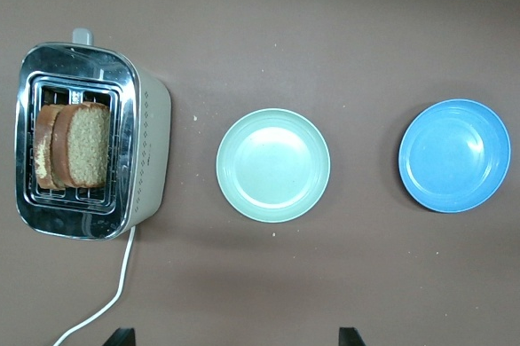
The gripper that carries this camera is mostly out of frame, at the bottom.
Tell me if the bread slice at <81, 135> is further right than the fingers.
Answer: Nope.
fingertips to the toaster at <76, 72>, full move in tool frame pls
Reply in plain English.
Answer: You'd move 21.7 cm to the left, 20.3 cm up and 27.6 cm forward.
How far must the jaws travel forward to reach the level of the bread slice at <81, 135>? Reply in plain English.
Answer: 25.8 cm more.
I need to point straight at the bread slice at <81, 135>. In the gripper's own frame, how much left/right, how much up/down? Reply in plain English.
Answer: Aligning the claw with the bread slice at <81, 135> in the gripper's frame takes 20.5 cm to the left and 12.4 cm up.
